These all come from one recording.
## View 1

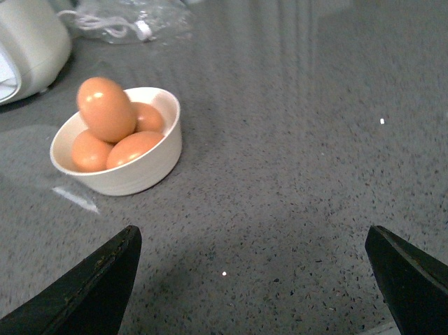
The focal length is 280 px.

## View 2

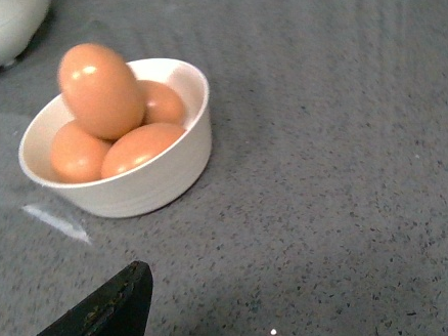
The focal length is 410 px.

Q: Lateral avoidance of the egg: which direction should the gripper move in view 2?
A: right
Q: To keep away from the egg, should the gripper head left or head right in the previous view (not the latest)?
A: right
